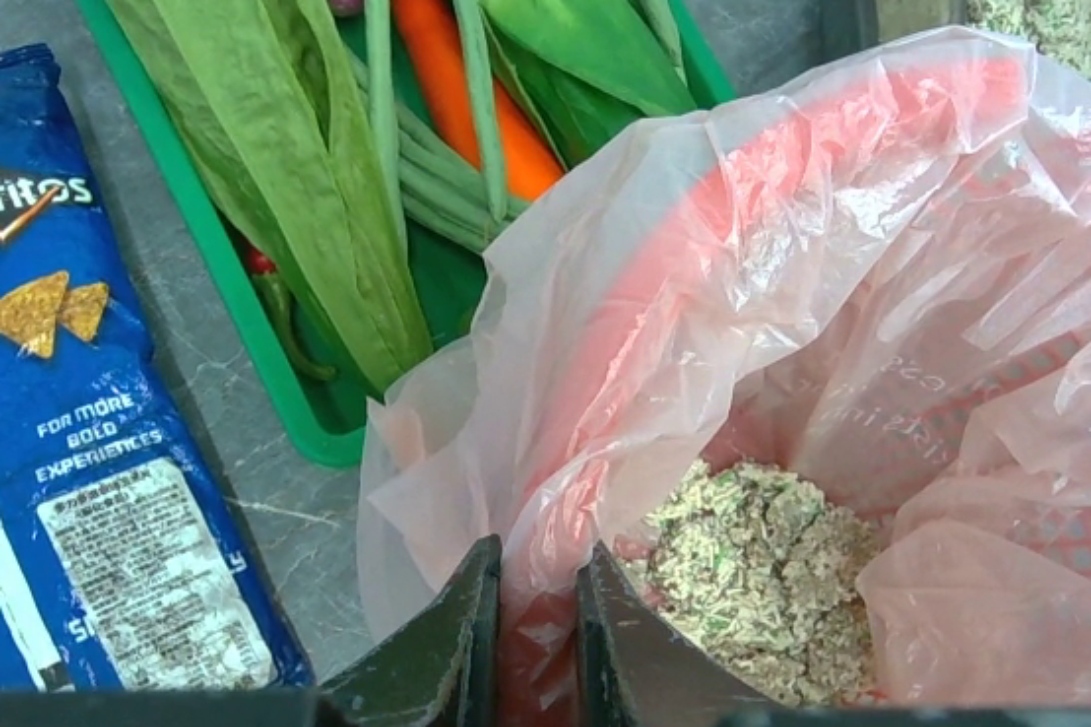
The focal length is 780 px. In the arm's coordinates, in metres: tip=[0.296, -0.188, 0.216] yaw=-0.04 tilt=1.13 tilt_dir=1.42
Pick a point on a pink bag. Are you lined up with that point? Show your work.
Pink bag: pixel (839, 270)
Going straight down, the gripper lands at: (539, 559)
Gap right in the picture: about 0.064 m
Gap up in the picture: about 0.062 m
Picture right, in the arm's axes = (cos(yaw), sin(yaw)) = (cos(-0.04), sin(-0.04)) = (0.999, -0.040)
Picture up, in the arm's axes = (-sin(yaw), cos(yaw)) = (0.040, 0.999)
Move = gap right * picture right + gap up * picture up = 0.064 * (0.999, -0.040) + 0.062 * (0.040, 0.999) = (0.066, 0.059) m
New position = tip + move = (0.296, -0.188) + (0.066, 0.059) = (0.362, -0.129) m
Length of the move = sqrt(0.066^2 + 0.059^2) = 0.089 m
Lined up (within 0.02 m)? 0.089 >= 0.02, so no
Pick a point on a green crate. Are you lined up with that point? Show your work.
Green crate: pixel (449, 274)
Going straight down, the gripper lands at: (539, 559)
Gap right in the picture: about -0.005 m
Gap up in the picture: about 0.154 m
Picture right, in the arm's axes = (cos(yaw), sin(yaw)) = (cos(-0.04), sin(-0.04)) = (0.999, -0.040)
Picture up, in the arm's axes = (-sin(yaw), cos(yaw)) = (0.040, 0.999)
Move = gap right * picture right + gap up * picture up = -0.005 * (0.999, -0.040) + 0.154 * (0.040, 0.999) = (0.001, 0.154) m
New position = tip + move = (0.296, -0.188) + (0.001, 0.154) = (0.297, -0.034) m
Length of the move = sqrt(0.001^2 + 0.154^2) = 0.154 m
Lined up (within 0.02 m)? 0.154 >= 0.02, so no
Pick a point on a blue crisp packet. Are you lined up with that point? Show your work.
Blue crisp packet: pixel (87, 554)
Going straight down, the gripper lands at: (539, 559)
Gap right in the picture: about -0.137 m
Gap up in the picture: about 0.019 m
Picture right, in the arm's axes = (cos(yaw), sin(yaw)) = (cos(-0.04), sin(-0.04)) = (0.999, -0.040)
Picture up, in the arm's axes = (-sin(yaw), cos(yaw)) = (0.040, 0.999)
Move = gap right * picture right + gap up * picture up = -0.137 * (0.999, -0.040) + 0.019 * (0.040, 0.999) = (-0.136, 0.024) m
New position = tip + move = (0.296, -0.188) + (-0.136, 0.024) = (0.160, -0.164) m
Length of the move = sqrt((-0.136)^2 + 0.024^2) = 0.138 m
Lined up (within 0.02 m)? 0.138 >= 0.02, so no
